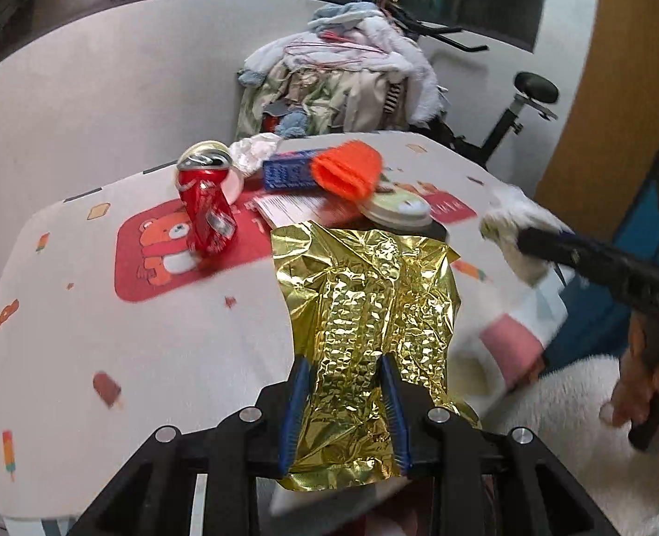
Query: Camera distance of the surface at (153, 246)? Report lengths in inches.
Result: Approx. 11.5 inches
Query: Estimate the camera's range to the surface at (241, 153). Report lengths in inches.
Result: Approx. 16.0 inches
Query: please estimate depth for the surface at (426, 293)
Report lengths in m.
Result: Approx. 0.139 meters
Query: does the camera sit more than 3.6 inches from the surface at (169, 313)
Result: Yes
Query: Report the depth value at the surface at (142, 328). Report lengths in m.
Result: Approx. 0.214 meters
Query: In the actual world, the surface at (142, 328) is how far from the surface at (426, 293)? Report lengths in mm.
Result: Approx. 234 millimeters
